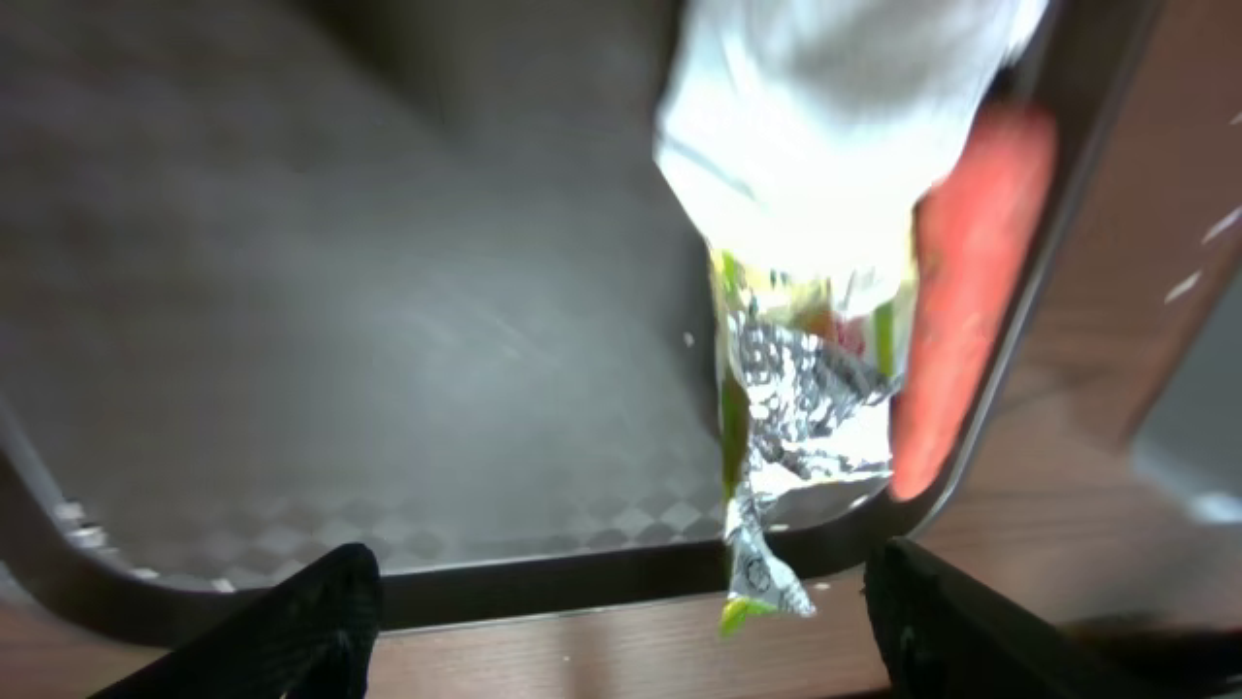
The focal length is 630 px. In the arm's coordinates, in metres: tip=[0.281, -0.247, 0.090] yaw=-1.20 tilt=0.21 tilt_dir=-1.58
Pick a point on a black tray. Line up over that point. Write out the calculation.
Black tray: at (356, 332)
Where the gripper would land: (557, 302)
Offset right in the image ≈ -0.053 m
Offset up in the image ≈ -0.005 m
Image right, in the arm's axes = (cos(yaw), sin(yaw)) = (cos(-1.20), sin(-1.20)) = (0.362, -0.932)
Image up, in the arm's axes = (-sin(yaw), cos(yaw)) = (0.932, 0.362)
Move = offset right × image right + offset up × image up = -0.053 × (0.362, -0.932) + (-0.005) × (0.932, 0.362) = (-0.024, 0.048) m
Target = tip + move = (0.281, -0.247) + (-0.024, 0.048) = (0.257, -0.199) m
Length of the move = √((-0.024)² + 0.048²) = 0.054 m
Lined up already (within 0.02 m)? 0.054 ≥ 0.02, so no
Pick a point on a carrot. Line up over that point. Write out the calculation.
Carrot: at (980, 210)
Where the gripper would land: (557, 302)
Offset right in the image ≈ 0.101 m
Offset up in the image ≈ 0.031 m
Image right, in the arm's axes = (cos(yaw), sin(yaw)) = (cos(-1.20), sin(-1.20)) = (0.362, -0.932)
Image up, in the arm's axes = (-sin(yaw), cos(yaw)) = (0.932, 0.362)
Move = offset right × image right + offset up × image up = 0.101 × (0.362, -0.932) + 0.031 × (0.932, 0.362) = (0.065, -0.083) m
Target = tip + move = (0.281, -0.247) + (0.065, -0.083) = (0.346, -0.330) m
Length of the move = √(0.065² + (-0.083)²) = 0.105 m
Lined up already (within 0.02 m)? 0.105 ≥ 0.02, so no
